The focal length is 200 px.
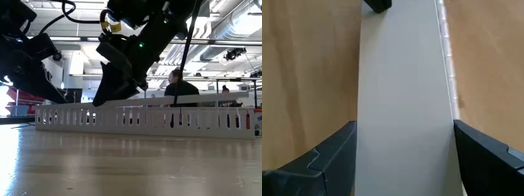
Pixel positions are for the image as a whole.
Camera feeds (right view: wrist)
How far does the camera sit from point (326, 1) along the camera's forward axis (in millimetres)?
203

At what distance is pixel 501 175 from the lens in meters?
0.066

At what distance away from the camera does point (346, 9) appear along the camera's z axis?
0.653ft

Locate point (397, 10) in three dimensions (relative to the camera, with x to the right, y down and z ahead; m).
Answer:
(0.002, -0.055, 0.126)

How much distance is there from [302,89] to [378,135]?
0.351 ft

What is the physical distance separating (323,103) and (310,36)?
0.070 meters

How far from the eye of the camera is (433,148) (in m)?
0.097

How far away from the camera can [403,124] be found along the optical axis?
0.329 feet

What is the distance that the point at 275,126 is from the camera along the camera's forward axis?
165mm

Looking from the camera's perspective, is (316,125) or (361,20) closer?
(361,20)

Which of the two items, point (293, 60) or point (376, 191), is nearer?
point (376, 191)

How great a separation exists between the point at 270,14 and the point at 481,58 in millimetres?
210

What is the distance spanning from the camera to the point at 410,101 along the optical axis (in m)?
0.104

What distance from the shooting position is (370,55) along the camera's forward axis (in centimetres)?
11.7

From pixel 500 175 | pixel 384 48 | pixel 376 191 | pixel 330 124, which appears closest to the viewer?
pixel 500 175

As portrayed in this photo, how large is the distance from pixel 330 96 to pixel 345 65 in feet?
0.101

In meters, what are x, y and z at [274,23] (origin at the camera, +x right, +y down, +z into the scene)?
(-0.119, -0.074, 0.197)

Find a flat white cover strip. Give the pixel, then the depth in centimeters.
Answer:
(403,91), 10.6 centimeters
